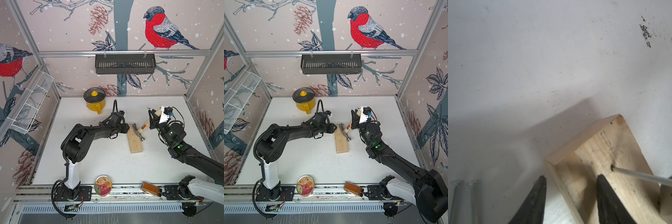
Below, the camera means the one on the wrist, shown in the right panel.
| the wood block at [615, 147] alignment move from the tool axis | Right: 4cm, up: 1cm |
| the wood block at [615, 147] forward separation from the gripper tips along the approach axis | 2cm |
